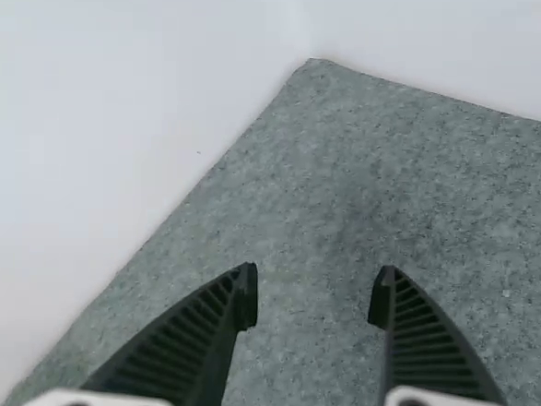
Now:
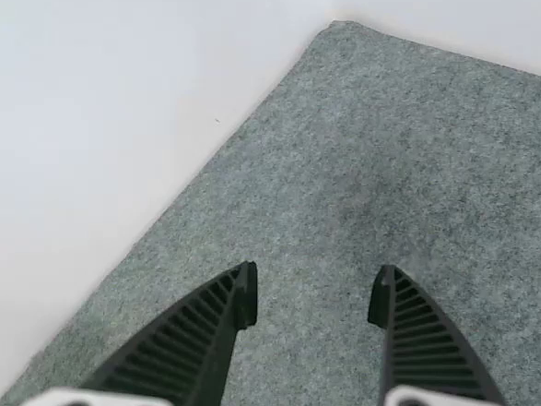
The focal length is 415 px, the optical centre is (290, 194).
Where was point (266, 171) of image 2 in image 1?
[245, 200]
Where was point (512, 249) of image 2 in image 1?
[474, 273]
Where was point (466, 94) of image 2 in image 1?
[431, 127]
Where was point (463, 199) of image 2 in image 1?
[429, 226]
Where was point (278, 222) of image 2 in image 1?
[256, 250]
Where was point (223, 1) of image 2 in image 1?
[204, 42]
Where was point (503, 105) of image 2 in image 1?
[464, 138]
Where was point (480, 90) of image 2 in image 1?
[444, 124]
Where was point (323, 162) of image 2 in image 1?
[298, 192]
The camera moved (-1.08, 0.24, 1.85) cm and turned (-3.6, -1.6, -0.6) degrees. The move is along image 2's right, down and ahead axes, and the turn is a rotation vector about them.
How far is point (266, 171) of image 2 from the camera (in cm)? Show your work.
In image 1: (245, 200)
Lens distortion: small
Corrected for the turn = (245, 200) rotated by (3.6, 1.6, 0.6) degrees = (257, 174)
Disparity in x = 257 - 266 = -9 px, too small to triangulate
Depth by eye ≈ 41.0 cm
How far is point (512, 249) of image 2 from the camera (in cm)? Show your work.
In image 1: (474, 273)
Lens distortion: small
Corrected for the turn = (474, 273) rotated by (3.6, 1.6, 0.6) degrees = (485, 249)
Disparity in x = 485 - 512 = -27 px
Pixels from centre = 485 - 290 = 195 px
Depth = (focal length × move right - pixels from centre × move ahead) / disparity = (415 × (-1.08) - 195 × 1.85) / (-27) = (-448.2 - 360.75) / (-27) = -808.95 / (-27) = 30.0 cm
